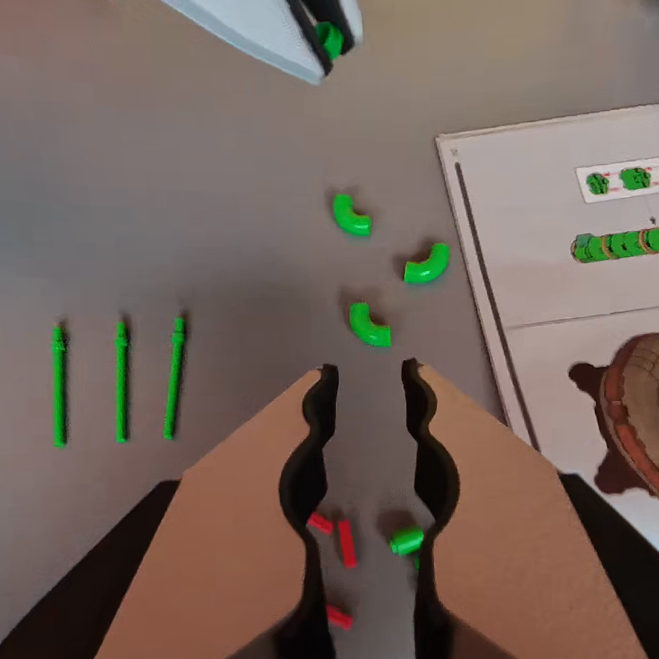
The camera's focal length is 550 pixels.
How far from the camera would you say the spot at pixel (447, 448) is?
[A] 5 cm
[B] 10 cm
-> [B] 10 cm
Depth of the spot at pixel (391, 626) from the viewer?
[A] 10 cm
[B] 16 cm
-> [B] 16 cm
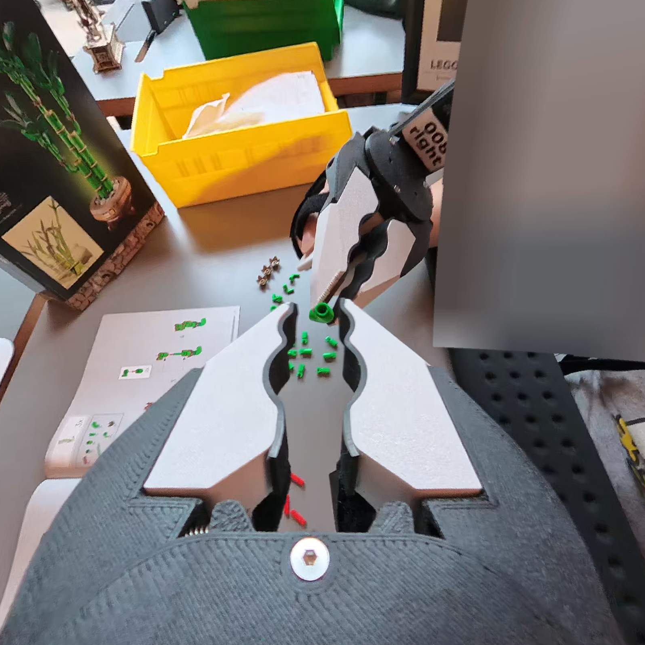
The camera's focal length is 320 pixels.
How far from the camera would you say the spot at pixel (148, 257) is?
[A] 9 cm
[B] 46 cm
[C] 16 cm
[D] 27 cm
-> [B] 46 cm
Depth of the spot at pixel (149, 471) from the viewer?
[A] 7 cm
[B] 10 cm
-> [A] 7 cm
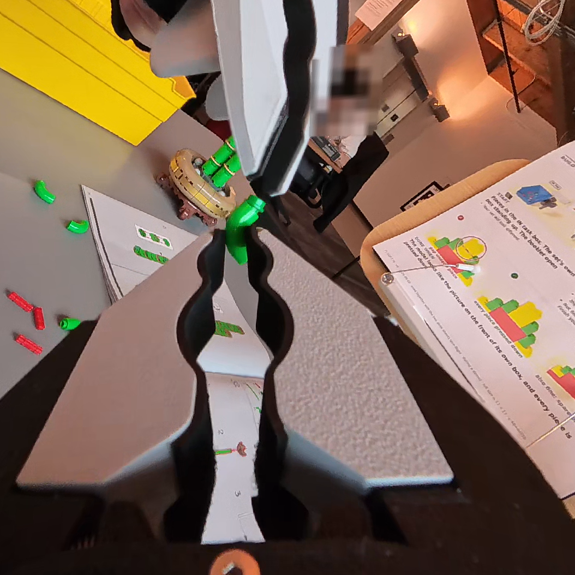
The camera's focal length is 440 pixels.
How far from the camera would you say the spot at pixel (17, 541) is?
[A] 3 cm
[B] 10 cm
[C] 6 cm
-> [C] 6 cm
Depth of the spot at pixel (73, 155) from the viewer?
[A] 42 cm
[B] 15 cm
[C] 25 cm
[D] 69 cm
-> [A] 42 cm
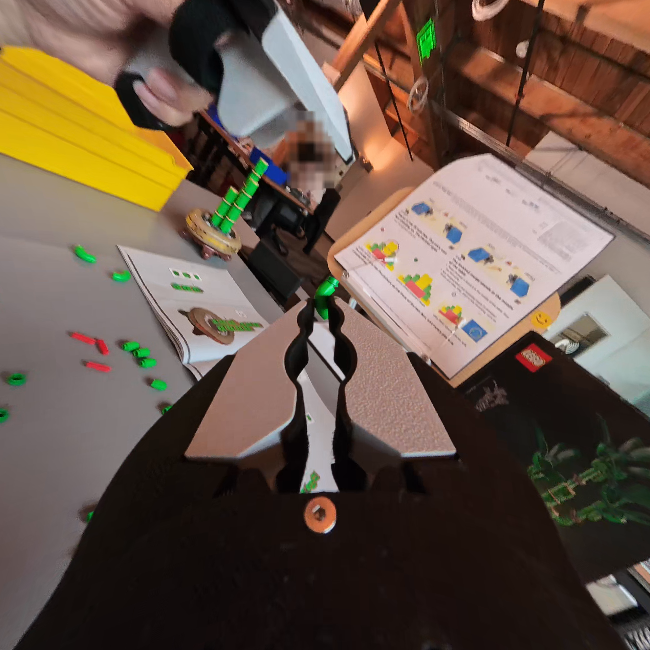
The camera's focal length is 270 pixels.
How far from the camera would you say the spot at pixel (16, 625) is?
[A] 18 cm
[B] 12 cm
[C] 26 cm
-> [B] 12 cm
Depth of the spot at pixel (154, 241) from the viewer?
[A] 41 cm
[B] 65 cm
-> [A] 41 cm
